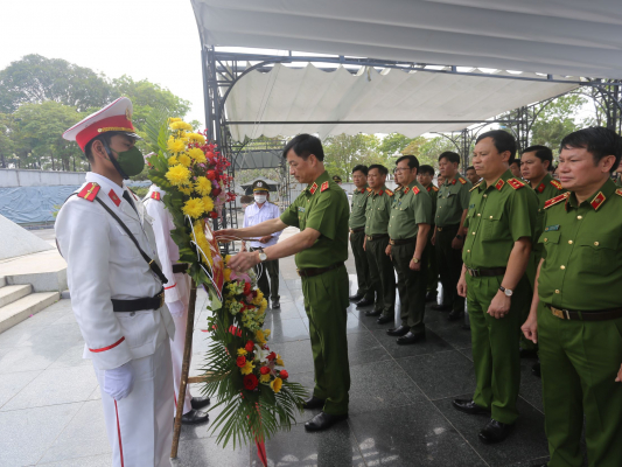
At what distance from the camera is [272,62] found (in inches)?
192

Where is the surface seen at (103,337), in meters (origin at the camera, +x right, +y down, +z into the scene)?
(-0.90, 0.45, 1.50)

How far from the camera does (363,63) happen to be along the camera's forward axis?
5209 mm

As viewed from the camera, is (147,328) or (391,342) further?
(391,342)

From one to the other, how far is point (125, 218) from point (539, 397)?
3.12m

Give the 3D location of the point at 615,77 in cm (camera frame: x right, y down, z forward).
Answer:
(522, -267, 595)

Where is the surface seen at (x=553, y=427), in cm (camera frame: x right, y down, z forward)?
(133, 106, 190)

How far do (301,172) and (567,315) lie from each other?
173cm

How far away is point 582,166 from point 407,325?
8.75 ft

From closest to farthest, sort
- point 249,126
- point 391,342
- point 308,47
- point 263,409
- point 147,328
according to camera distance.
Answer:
point 147,328 < point 263,409 < point 391,342 < point 308,47 < point 249,126

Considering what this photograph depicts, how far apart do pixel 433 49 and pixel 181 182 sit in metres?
4.21

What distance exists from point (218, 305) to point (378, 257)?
2942 millimetres

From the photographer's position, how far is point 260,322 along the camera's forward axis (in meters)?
2.23

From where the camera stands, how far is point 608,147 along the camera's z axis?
165cm

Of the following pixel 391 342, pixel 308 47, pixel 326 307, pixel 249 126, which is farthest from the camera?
pixel 249 126

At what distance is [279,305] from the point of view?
5120mm

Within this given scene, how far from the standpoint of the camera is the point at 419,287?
383cm

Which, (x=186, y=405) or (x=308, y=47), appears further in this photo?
(x=308, y=47)

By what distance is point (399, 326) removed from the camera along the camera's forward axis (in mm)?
4064

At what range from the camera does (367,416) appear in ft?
8.32

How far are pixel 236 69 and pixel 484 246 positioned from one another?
5011 mm

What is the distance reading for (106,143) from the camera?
1701 millimetres
